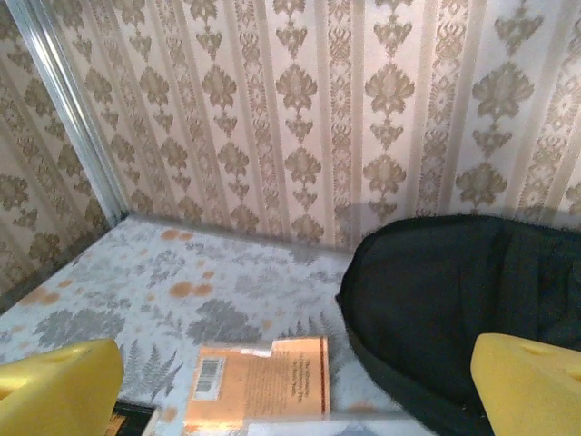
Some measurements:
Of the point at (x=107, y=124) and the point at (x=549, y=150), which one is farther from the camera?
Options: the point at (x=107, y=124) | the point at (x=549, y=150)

the point at (x=107, y=124)

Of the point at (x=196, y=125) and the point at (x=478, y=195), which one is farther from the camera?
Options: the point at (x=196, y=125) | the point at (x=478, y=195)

the point at (x=196, y=125)

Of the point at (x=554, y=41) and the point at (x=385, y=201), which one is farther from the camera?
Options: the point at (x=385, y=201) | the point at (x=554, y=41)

the point at (x=385, y=201)

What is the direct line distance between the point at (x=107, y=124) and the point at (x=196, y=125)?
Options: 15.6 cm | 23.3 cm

23.3 cm

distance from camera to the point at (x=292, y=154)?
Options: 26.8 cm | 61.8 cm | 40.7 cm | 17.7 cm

61.8 cm

